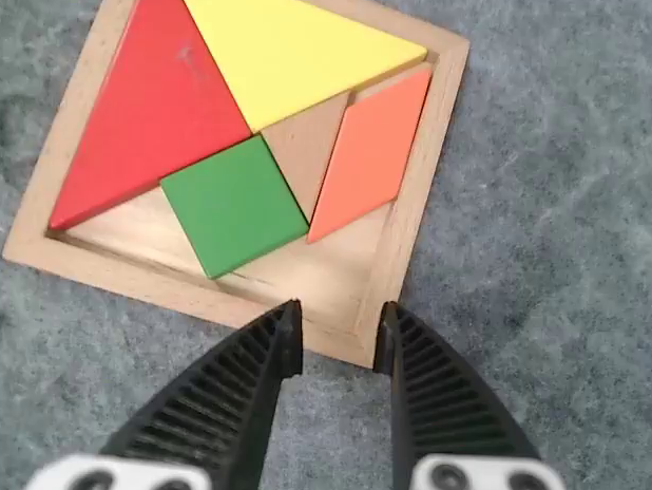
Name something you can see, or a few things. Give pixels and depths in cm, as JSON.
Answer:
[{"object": "tray", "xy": [389, 258], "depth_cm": 16.4}, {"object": "red triangle", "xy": [151, 115], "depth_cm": 16.0}]

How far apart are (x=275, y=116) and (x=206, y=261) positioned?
5.5 cm

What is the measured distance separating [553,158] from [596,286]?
1.97 inches

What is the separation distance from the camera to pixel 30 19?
0.17 meters

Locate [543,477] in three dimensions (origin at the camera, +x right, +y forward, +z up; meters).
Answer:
(0.034, 0.075, -0.036)

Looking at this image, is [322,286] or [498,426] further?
[322,286]

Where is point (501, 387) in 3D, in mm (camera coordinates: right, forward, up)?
(62, 171, -50)

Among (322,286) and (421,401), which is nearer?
(421,401)

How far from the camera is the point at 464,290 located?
0.569ft

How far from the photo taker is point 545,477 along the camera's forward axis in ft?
0.25

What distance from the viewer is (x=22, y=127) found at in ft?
0.53

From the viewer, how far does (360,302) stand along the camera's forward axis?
165 mm

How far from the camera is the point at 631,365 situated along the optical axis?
0.582 ft

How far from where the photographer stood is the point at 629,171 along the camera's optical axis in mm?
184

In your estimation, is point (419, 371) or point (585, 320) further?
point (585, 320)

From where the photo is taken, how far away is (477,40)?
0.18 meters

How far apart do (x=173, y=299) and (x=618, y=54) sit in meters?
0.19

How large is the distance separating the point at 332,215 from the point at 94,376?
0.09m
